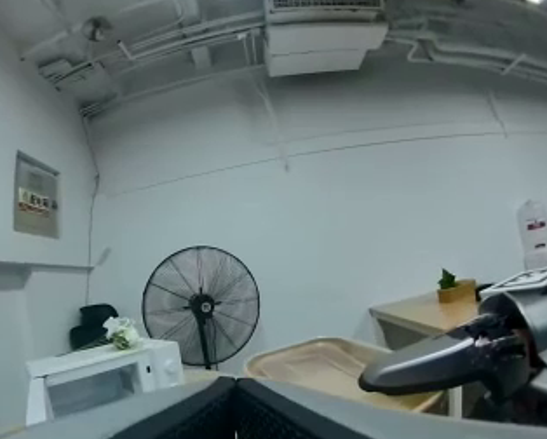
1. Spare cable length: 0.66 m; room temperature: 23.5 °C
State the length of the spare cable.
0.66 m
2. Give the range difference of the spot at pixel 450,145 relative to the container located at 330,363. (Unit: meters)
2.20
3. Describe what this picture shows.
A robot's gripper reaches into a white-walled room with a large black fan, a white microwave with white flowers on top, a beige tray and a small potted plant.
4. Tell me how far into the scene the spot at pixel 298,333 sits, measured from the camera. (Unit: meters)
1.97
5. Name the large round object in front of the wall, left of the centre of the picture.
A black fan
